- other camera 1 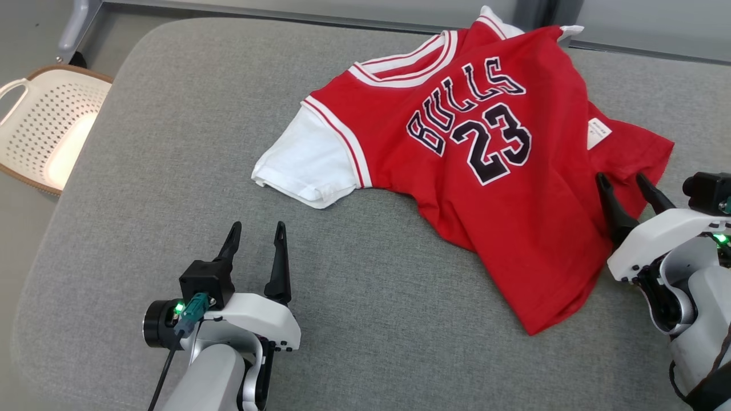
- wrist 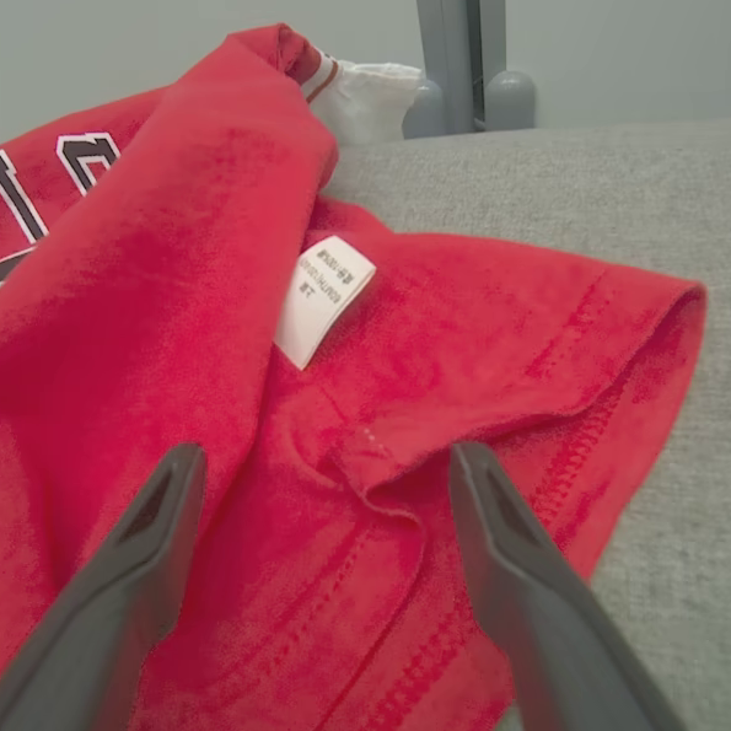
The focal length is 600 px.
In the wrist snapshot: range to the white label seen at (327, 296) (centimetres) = 14.3
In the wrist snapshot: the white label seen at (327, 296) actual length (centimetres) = 3.0
